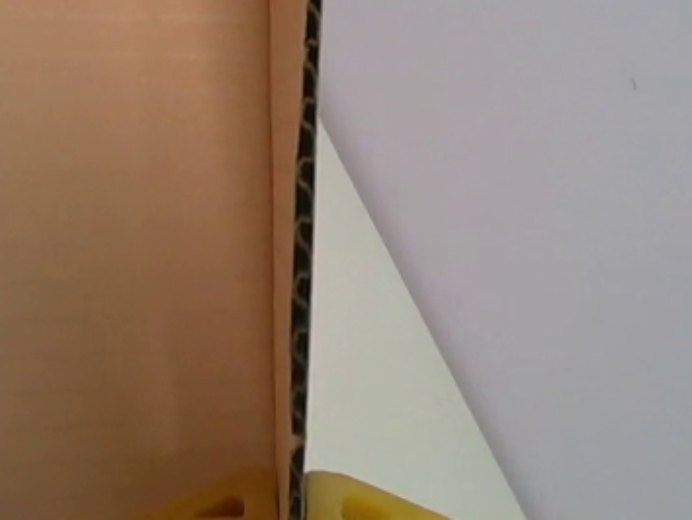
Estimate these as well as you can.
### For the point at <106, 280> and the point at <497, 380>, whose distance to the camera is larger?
the point at <497, 380>

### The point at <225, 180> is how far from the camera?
4.3 in

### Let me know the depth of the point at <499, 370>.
20.3 in

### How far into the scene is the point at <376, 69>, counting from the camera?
18.6 in

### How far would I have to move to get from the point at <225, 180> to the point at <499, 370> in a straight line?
17.1 in

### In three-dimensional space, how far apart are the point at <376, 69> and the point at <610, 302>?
7.9 in

